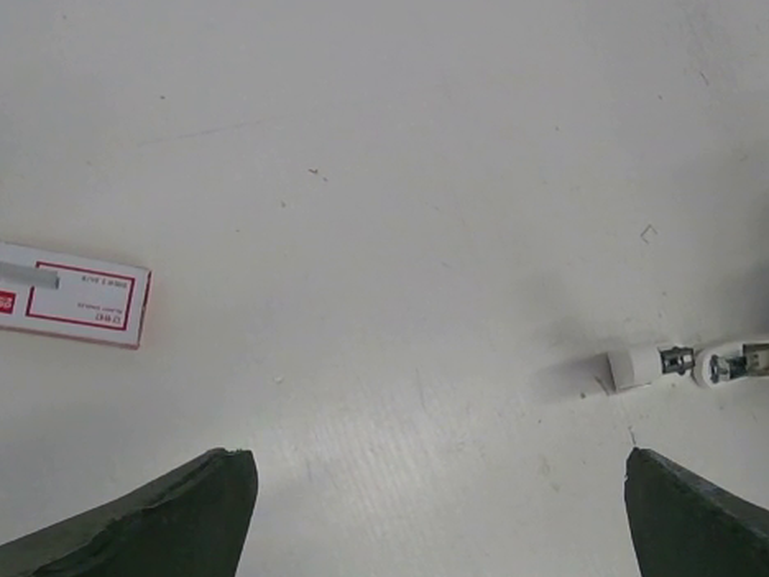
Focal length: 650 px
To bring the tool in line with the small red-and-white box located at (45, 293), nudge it left.
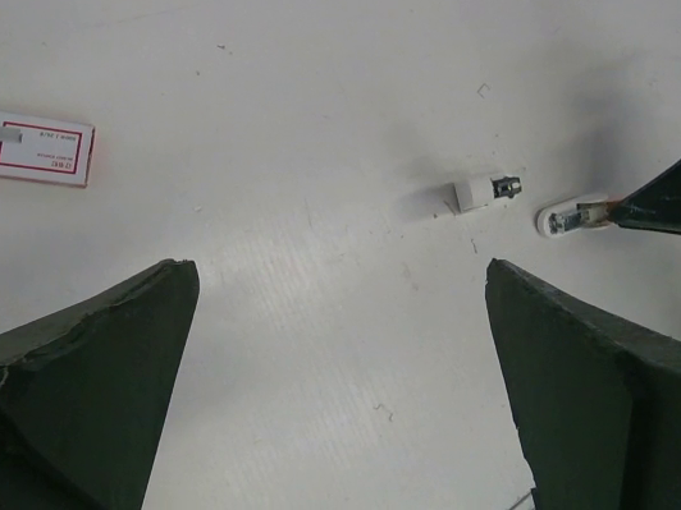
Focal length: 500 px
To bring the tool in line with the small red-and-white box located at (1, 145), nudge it left.
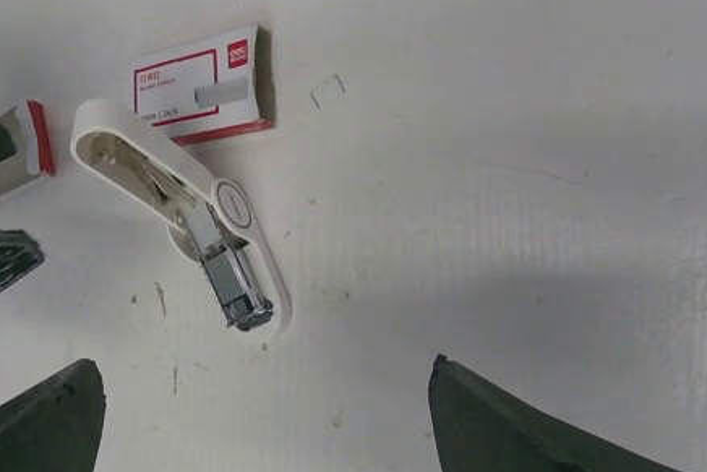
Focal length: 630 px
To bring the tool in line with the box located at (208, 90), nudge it left.
